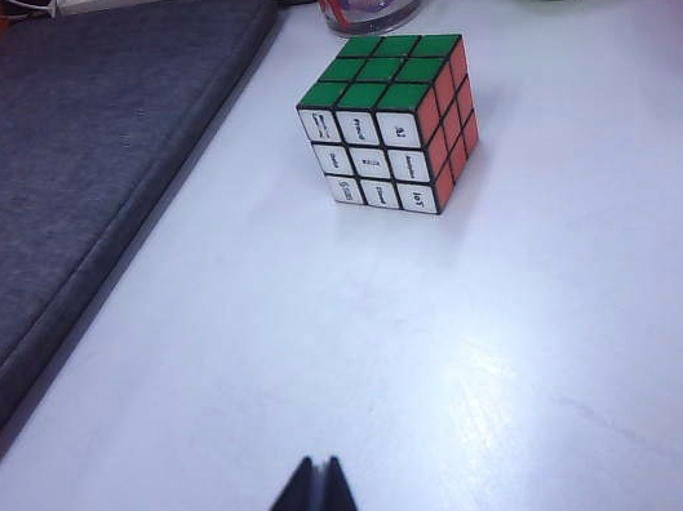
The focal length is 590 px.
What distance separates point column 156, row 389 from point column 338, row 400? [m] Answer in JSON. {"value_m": 0.079}
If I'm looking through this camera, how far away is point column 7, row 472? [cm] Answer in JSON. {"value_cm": 23.8}
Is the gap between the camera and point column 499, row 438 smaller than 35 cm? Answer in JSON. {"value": true}
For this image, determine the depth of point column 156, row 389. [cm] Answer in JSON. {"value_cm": 24.4}
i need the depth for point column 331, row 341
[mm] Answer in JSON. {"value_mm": 234}
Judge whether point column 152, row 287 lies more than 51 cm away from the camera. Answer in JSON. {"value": false}
